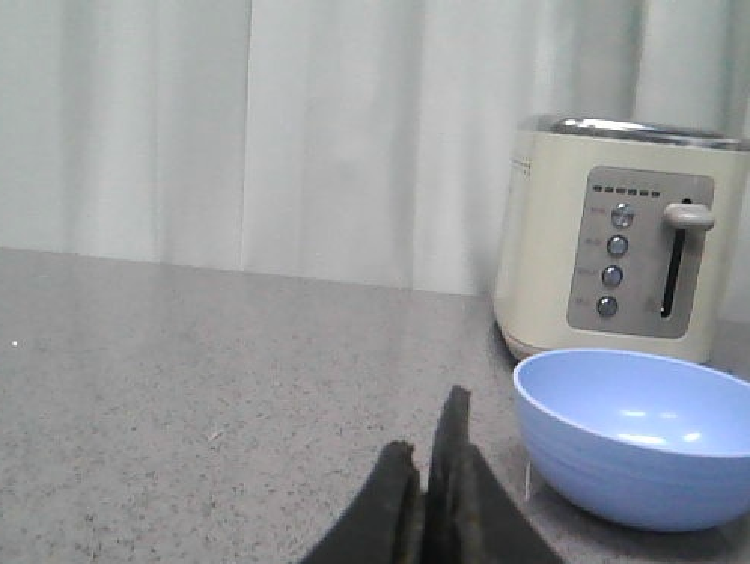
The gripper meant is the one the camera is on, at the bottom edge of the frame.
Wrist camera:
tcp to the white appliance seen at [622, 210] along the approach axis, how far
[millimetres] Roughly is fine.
384
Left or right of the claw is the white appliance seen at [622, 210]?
right
